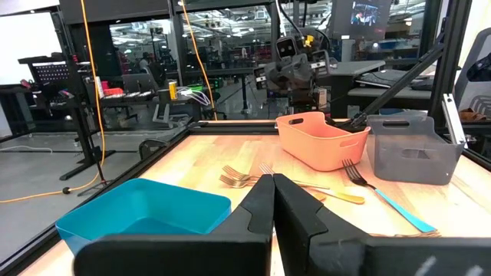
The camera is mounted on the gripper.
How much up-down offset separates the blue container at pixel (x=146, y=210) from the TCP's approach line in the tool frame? 0.189 meters down
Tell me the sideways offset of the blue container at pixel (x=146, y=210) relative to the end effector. 0.176 meters to the left
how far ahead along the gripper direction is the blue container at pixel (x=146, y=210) Approx. 0.240 meters
